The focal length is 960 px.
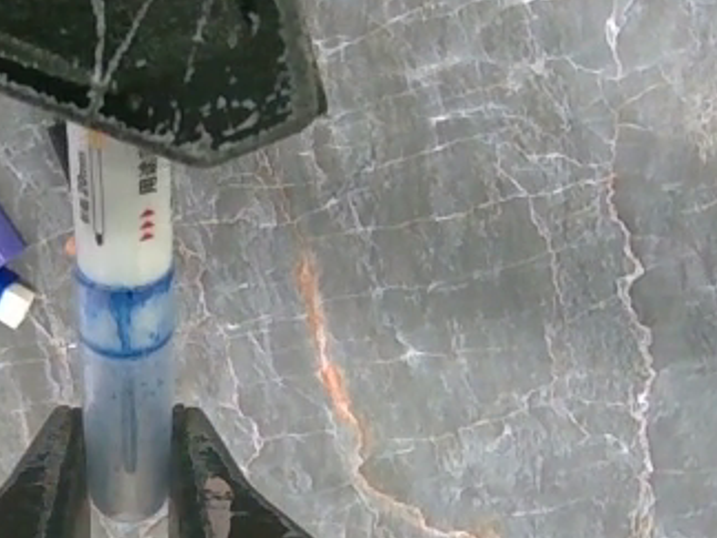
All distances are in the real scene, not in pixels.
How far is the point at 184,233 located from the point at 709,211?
0.137m

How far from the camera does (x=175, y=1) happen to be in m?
0.076

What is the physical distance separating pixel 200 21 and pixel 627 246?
20.6 centimetres

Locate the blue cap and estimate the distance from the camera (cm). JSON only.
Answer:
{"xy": [125, 364], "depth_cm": 11.2}

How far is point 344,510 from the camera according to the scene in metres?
0.305

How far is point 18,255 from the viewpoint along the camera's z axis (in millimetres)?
284

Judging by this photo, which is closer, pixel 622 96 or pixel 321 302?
pixel 622 96

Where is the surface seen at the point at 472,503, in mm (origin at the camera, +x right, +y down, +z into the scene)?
(32, 70, 298)

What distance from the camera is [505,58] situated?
25.6 centimetres

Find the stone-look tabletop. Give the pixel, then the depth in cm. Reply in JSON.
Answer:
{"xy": [629, 220], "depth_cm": 26.5}

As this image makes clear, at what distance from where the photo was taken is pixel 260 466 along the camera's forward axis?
0.303 meters

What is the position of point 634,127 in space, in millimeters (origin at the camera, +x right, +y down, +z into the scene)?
(65, -35, 258)

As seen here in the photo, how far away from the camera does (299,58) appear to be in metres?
0.084

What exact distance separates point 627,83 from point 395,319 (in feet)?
0.279

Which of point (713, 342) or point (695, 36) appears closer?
point (695, 36)

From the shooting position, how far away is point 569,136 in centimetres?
26.0

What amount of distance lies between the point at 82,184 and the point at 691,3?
18.9 cm

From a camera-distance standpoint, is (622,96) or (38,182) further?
(38,182)

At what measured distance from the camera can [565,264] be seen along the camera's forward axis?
0.271 metres
